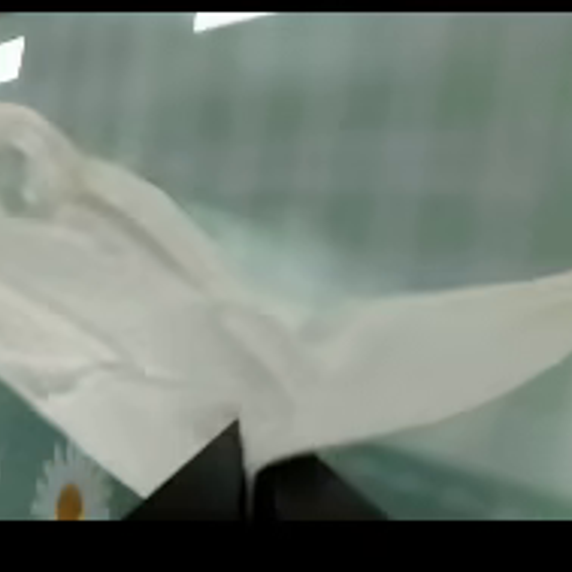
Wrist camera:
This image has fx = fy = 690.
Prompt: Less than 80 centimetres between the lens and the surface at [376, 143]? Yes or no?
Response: Yes

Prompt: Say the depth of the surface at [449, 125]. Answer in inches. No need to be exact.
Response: 17 inches

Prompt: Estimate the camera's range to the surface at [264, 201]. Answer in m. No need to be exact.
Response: 0.52 metres

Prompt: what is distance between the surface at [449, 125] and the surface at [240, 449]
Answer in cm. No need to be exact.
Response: 33 centimetres

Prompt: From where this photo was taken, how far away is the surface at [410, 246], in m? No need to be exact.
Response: 0.46 metres

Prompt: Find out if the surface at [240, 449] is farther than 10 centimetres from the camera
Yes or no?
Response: Yes

